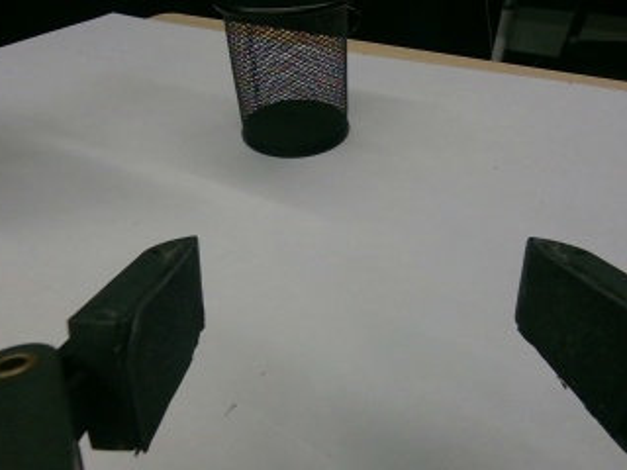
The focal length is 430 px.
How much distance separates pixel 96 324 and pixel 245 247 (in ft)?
0.576

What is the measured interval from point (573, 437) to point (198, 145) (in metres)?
0.286

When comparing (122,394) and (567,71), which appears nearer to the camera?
(122,394)

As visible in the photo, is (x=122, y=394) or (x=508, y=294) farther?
(x=508, y=294)

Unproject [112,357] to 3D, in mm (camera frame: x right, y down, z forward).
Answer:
(-29, 18, 62)

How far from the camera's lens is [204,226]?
25.3 centimetres

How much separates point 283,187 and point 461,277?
0.126 m

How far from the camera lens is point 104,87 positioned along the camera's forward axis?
413 mm

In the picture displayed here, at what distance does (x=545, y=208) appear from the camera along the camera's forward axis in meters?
0.249

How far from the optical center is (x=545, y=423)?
15.7 centimetres

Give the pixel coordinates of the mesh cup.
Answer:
[290,83]

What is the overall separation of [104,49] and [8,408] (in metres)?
0.538

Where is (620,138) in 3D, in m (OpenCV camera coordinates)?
(0.224, -0.071, 0.303)

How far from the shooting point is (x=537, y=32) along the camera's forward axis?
1.476 m

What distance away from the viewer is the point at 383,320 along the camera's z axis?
196mm

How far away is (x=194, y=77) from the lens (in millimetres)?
422

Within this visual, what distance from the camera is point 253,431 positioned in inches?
6.36

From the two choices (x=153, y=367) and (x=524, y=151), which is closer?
(x=153, y=367)
